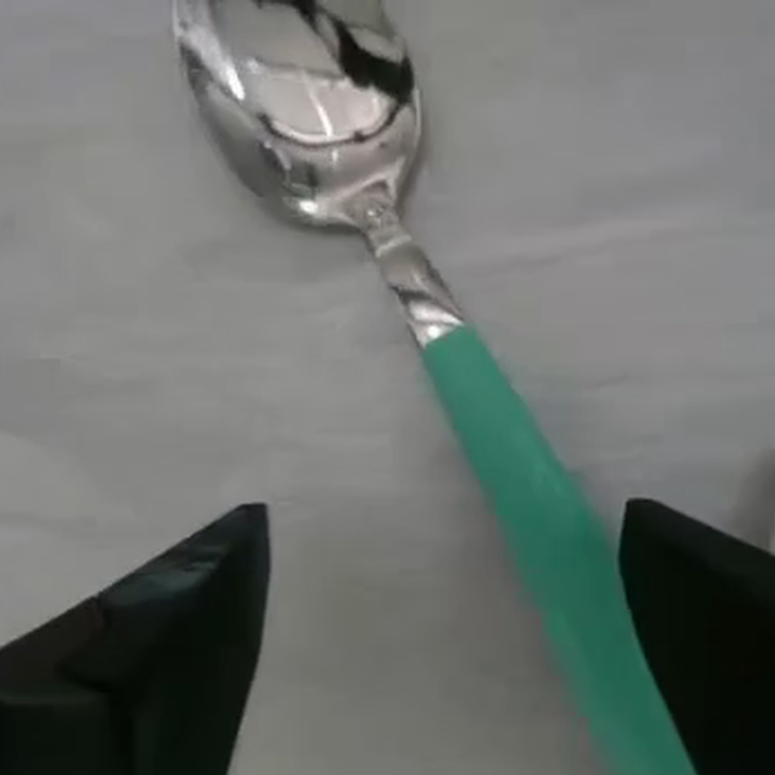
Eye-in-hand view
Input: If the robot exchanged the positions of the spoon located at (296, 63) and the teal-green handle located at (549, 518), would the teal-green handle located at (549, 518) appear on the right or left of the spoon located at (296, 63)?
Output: left
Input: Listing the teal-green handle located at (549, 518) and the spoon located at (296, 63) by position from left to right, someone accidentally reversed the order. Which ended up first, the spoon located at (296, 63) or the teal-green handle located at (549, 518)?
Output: the teal-green handle
